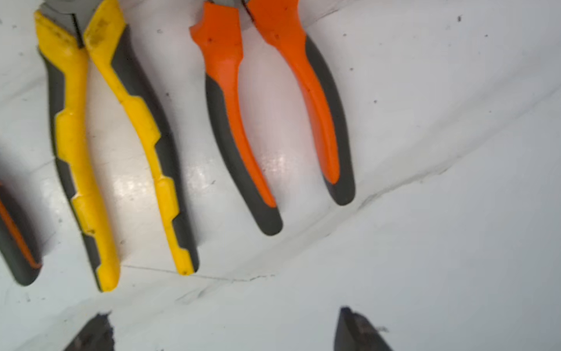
Measured from the camera, the surface at column 219, row 40 is 146 millimetres away.
Measured from the camera, the surface at column 216, row 273 is 217 millimetres away.
Measured from the camera, the surface at column 355, row 245 is 229 millimetres away.
Measured from the camera, the surface at column 346, row 199 is 198 millimetres away.
Measured from the camera, the surface at column 453, row 13 is 183 millimetres away.
Measured from the camera, the surface at column 160, row 242 is 202 millimetres away.
The estimated depth of the surface at column 327, row 195 from the camera is 211 millimetres.
